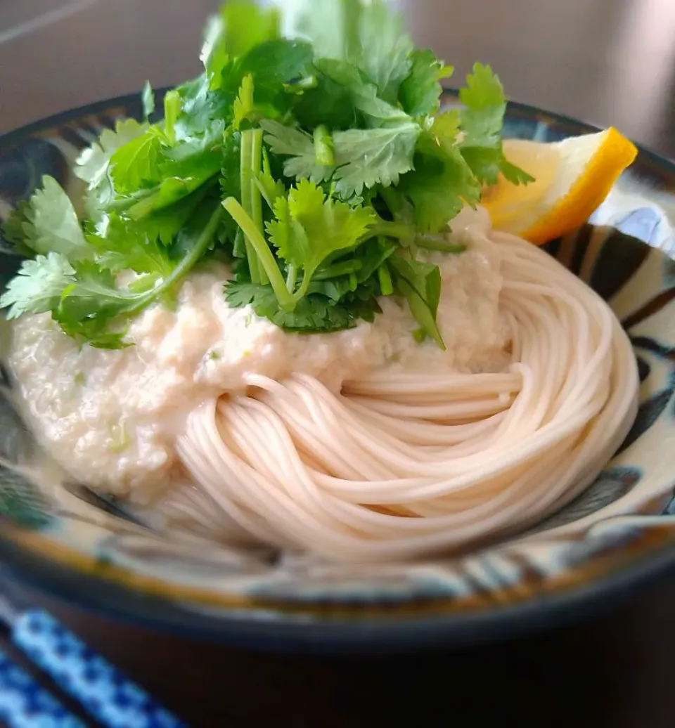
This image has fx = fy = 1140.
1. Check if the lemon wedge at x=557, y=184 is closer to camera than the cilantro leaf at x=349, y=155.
No
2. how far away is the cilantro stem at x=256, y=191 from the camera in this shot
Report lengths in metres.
0.273
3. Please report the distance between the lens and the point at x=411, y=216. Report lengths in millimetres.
289
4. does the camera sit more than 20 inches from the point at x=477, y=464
No
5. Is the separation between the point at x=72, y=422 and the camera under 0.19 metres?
No
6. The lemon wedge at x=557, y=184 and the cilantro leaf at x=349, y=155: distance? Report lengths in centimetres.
8.2
